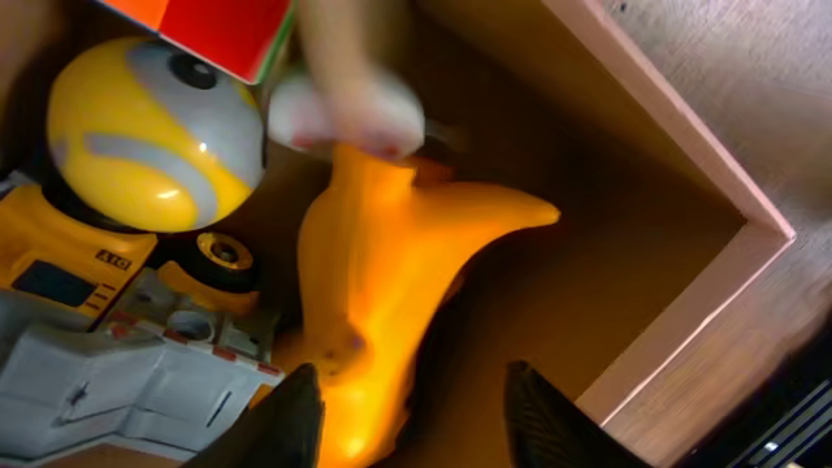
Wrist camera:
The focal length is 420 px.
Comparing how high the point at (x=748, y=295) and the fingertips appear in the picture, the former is higher.
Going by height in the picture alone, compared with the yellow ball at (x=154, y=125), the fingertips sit lower.
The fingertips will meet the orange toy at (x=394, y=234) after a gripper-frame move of 0.3 inches to the left, 0.6 inches up and 1.8 inches forward.
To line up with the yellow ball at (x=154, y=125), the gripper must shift left.
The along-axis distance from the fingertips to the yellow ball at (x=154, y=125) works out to 1.5 inches.
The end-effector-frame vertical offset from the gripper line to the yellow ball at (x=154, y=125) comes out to 2.0 inches up.
